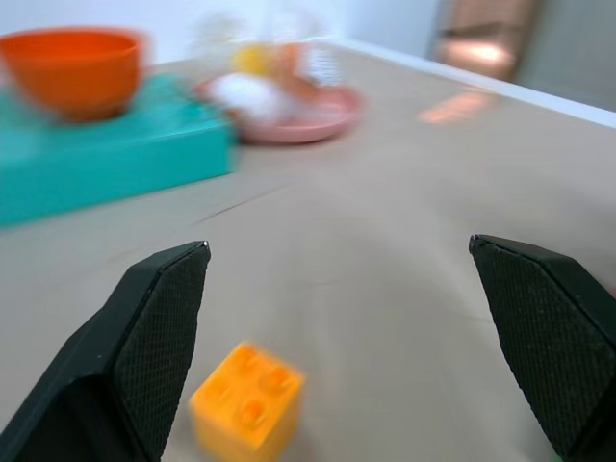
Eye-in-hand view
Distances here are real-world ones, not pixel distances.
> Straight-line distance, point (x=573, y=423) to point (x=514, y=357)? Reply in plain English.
The distance is about 0.7 inches.
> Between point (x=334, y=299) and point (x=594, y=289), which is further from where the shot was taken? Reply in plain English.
It's point (x=334, y=299).
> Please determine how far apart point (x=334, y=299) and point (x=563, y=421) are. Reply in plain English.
Just about 6.5 inches.
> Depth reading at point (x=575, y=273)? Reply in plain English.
That's 2.8 inches.
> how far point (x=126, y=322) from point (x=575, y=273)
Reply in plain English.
Approximately 3.2 inches.
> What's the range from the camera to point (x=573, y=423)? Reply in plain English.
Looks like 2.5 inches.
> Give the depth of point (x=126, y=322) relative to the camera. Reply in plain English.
Looks like 2.4 inches.
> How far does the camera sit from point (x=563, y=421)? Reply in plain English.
Close to 2.6 inches.
